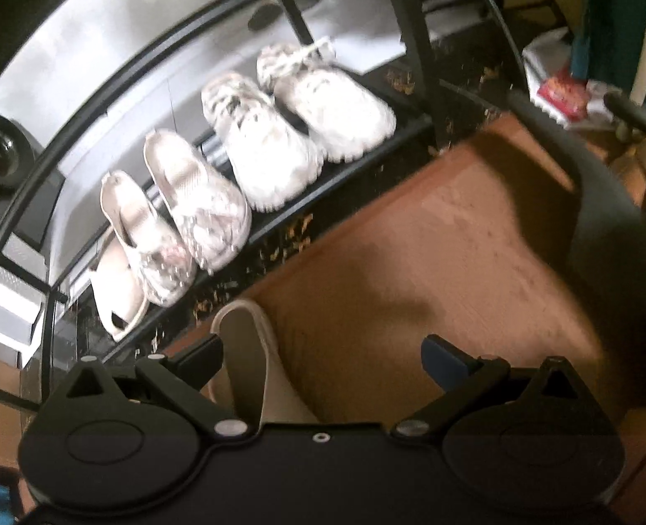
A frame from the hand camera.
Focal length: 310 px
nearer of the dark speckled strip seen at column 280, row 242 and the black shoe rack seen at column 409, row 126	The black shoe rack.
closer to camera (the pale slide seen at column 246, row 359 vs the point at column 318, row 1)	The pale slide seen at column 246, row 359.
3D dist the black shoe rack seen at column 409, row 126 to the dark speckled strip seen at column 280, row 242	201 millimeters.
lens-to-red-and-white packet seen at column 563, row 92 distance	295 millimeters.
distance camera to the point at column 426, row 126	304 millimeters.
